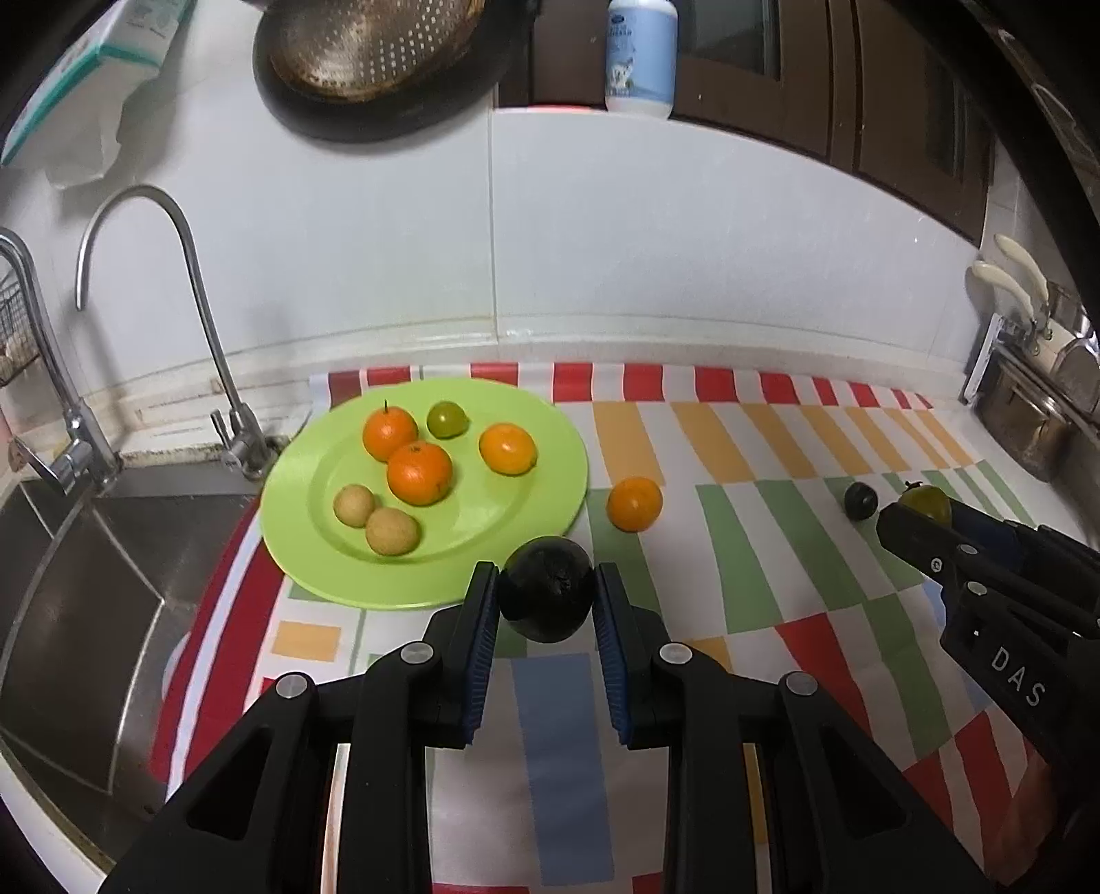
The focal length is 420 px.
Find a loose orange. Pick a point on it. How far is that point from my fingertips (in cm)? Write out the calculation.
Where the fingertips would meet: at (544, 577), depth: about 13.1 cm
Loose orange: at (634, 505), depth: about 23.1 cm
Forward = object depth - fingertip depth = 23.1 - 13.1 = 10.0 cm
Right of the fingertips: about 5.0 cm
Down from the fingertips: about -1.4 cm
Total distance = sqrt(forward^2 + right^2 + down^2) = sqrt(10.0^2 + 5.0^2 + (-1.4)^2) = 11.3 cm
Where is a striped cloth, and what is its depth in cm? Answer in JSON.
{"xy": [791, 551], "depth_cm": 22.8}
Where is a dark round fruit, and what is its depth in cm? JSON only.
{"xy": [547, 595], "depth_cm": 10.3}
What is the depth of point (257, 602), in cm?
19.4
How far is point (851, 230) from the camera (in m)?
0.296
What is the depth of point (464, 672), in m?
0.074
